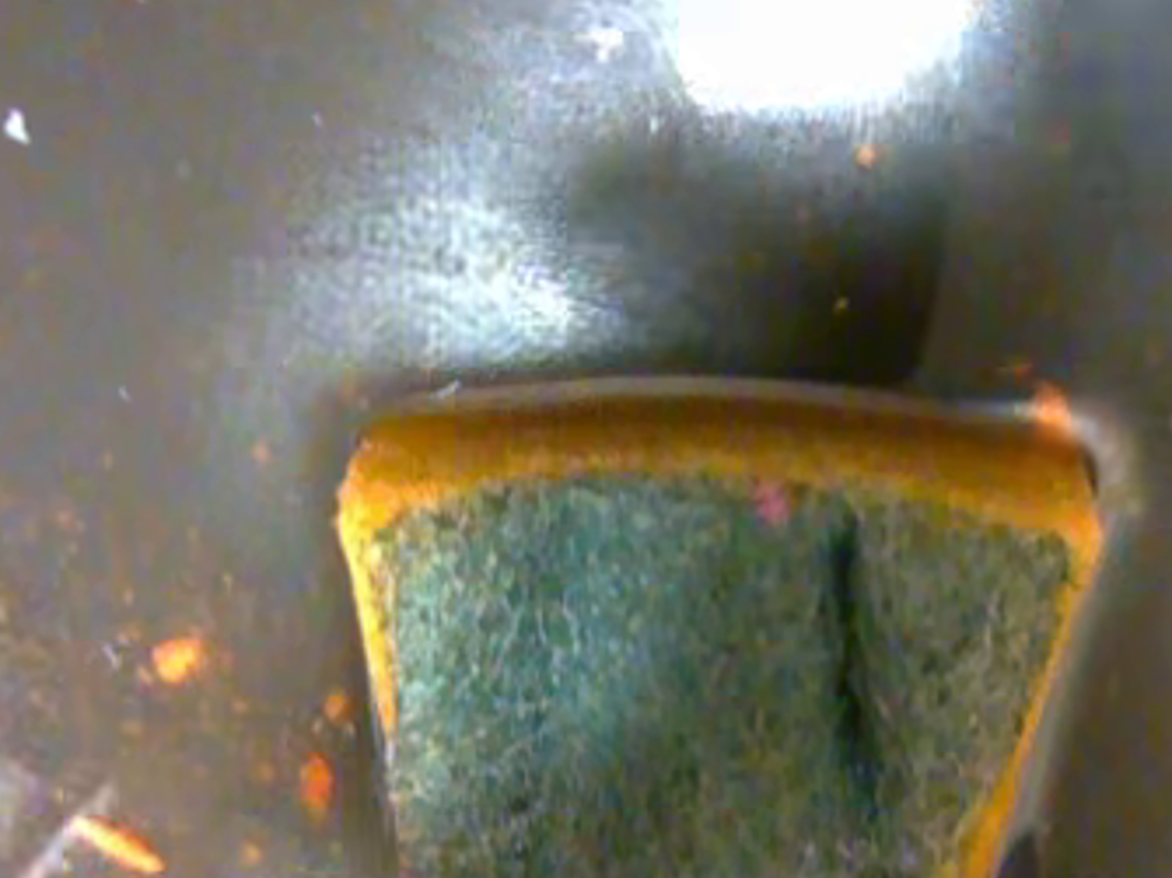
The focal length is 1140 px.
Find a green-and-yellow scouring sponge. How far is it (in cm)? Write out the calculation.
Position in the image: (718, 652)
Opposite edges: (386, 778), (1023, 778)
Apparent span = 1023 - 386 = 637 px
Actual span ≈ 4.7 cm
Distance from the camera = focal length × actual span / apparent span = 1140 × 4.7 / 637 = 8.4 cm
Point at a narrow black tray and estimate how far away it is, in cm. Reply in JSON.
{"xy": [33, 445], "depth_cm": 9.5}
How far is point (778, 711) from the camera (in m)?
0.08
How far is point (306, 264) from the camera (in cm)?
9.1
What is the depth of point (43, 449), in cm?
9.5
